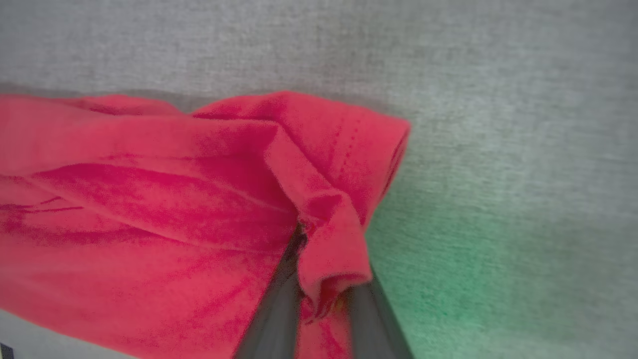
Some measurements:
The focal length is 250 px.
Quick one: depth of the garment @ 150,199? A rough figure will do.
4in
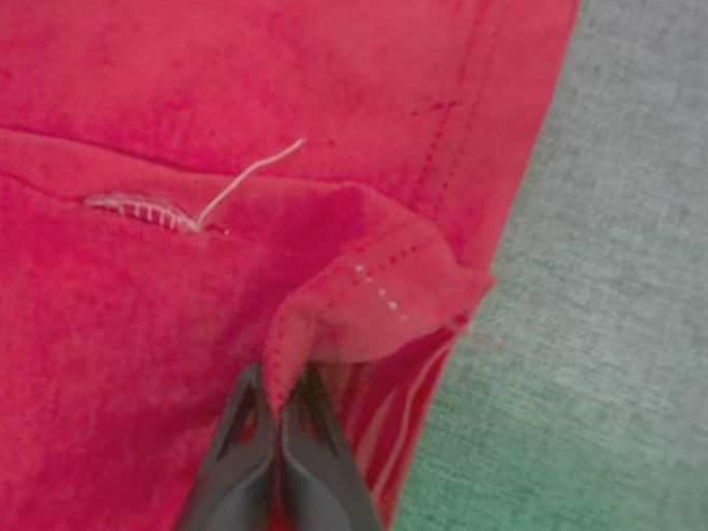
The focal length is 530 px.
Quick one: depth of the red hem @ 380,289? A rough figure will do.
4in
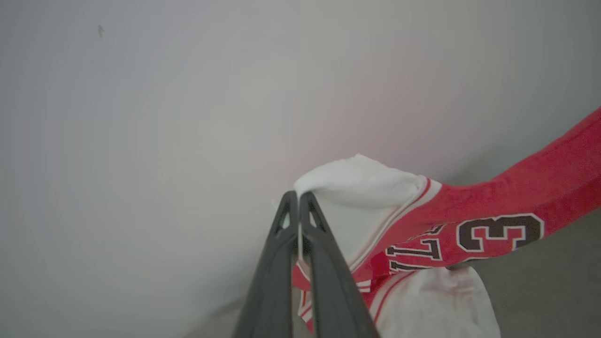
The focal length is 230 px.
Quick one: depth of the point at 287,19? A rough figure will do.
9in
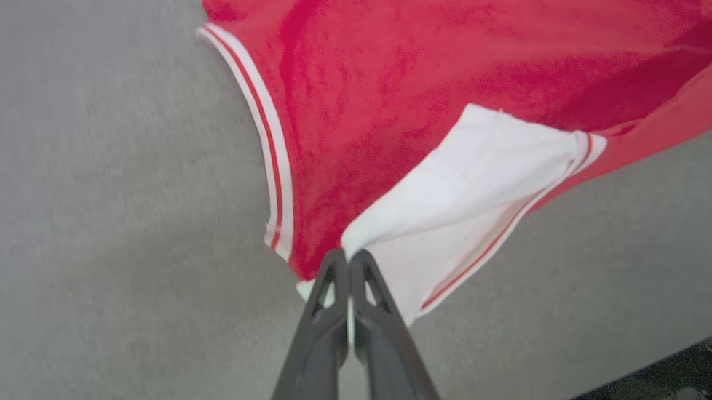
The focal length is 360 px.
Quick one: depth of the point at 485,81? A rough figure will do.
10in
